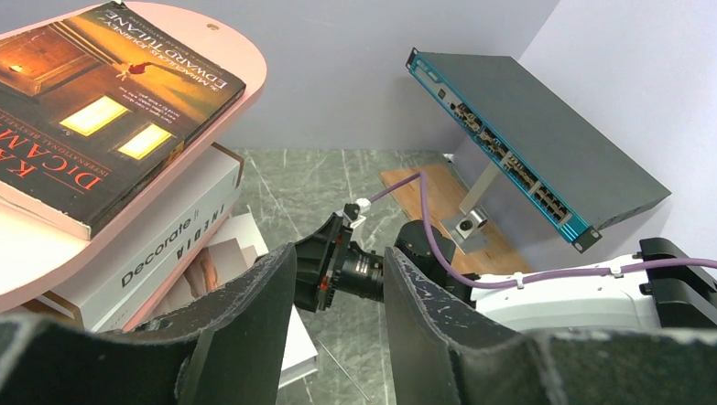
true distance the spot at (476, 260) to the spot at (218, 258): 58.0 centimeters
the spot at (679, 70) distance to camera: 70.1 centimeters
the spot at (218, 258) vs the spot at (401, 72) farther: the spot at (401, 72)
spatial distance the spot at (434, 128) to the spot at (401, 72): 23.5 centimeters
